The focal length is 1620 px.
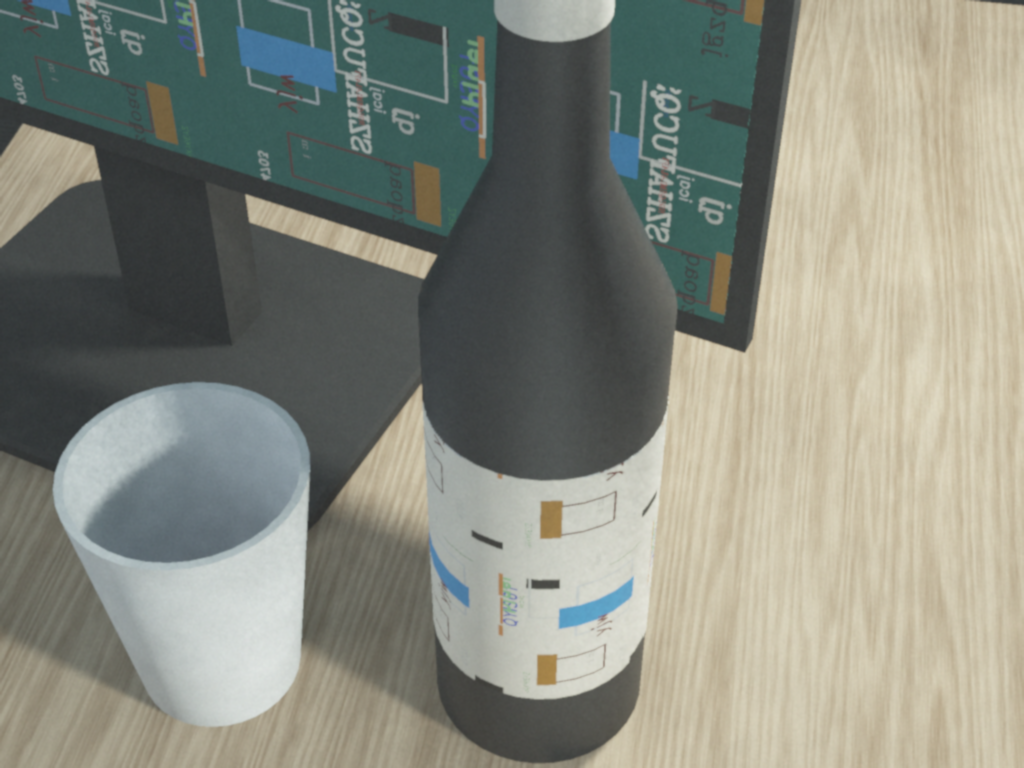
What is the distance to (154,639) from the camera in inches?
21.37

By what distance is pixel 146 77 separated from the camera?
24.22 inches

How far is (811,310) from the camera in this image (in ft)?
2.463

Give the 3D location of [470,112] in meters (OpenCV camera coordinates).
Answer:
(-0.014, -0.093, 0.554)

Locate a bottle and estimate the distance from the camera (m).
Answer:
[545, 407], 0.452 m

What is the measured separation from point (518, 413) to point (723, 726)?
0.193m

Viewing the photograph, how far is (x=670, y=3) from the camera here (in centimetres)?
49.0

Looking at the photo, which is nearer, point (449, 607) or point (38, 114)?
point (449, 607)

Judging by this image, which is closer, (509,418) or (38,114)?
(509,418)

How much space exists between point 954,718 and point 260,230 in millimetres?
389

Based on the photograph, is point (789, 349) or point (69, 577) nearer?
point (69, 577)

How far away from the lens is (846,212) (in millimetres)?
803

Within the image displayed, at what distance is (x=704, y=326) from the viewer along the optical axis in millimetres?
570

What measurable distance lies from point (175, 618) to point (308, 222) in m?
0.309

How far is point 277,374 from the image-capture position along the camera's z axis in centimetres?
70.5

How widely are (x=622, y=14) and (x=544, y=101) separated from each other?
0.105m

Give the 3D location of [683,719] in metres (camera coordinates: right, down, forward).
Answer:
(0.063, 0.122, 0.591)

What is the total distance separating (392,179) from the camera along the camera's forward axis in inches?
23.29
